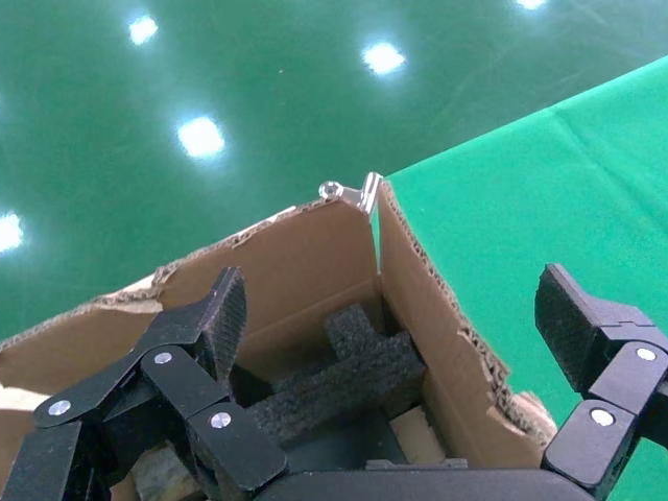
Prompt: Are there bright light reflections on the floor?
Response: Yes, several bright white reflections are visible on the shiny floor.

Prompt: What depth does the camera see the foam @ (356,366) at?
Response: 40.3 cm.

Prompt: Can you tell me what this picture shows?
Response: A black two-fingered gripper is over an open cardboard box with dark foam pieces inside, next to a green cloth and a shiny green floor.

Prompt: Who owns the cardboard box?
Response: I can't tell from the photo who owns the box.

